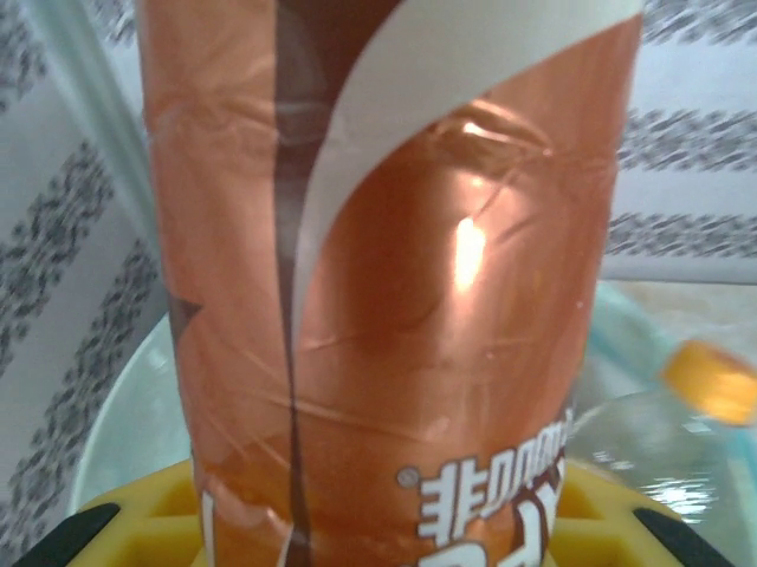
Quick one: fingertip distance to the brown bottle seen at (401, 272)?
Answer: 5.5 centimetres
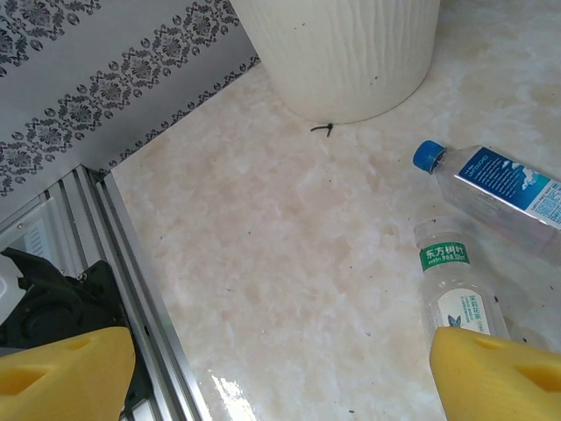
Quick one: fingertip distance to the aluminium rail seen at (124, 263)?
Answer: 44.7 centimetres
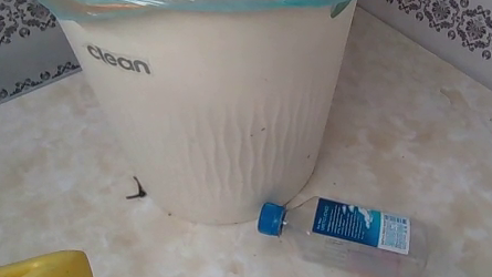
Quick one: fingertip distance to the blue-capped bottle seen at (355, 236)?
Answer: 32.0 centimetres
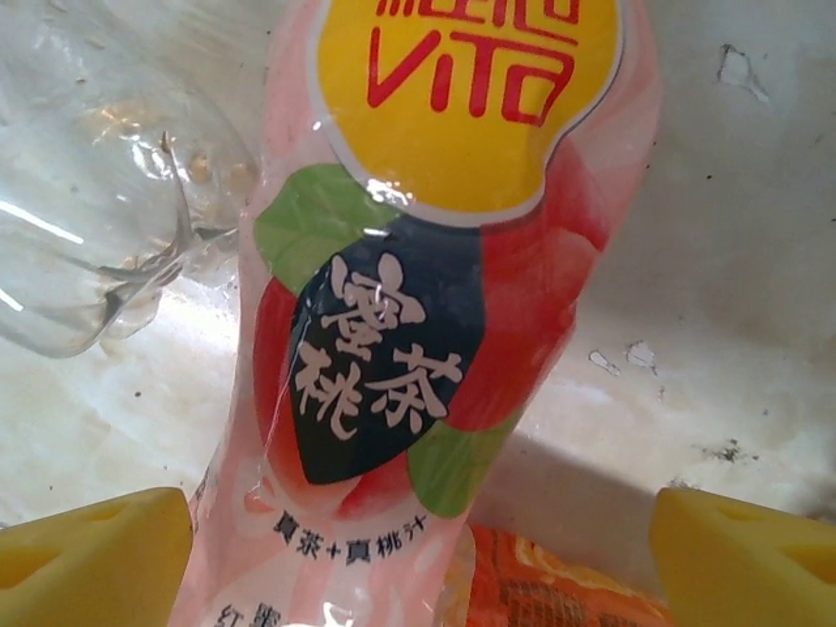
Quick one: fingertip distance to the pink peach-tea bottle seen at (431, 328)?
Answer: 4.0 centimetres
